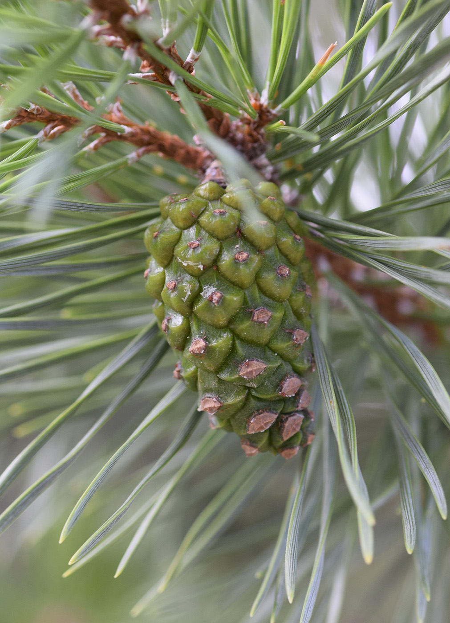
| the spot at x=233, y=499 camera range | 139 millimetres |
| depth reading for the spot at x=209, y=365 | 100 millimetres |
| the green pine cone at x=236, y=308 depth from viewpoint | 98 millimetres |
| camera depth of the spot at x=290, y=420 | 104 millimetres |
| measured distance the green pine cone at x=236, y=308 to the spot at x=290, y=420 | 21 millimetres |
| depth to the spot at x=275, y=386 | 102 millimetres |
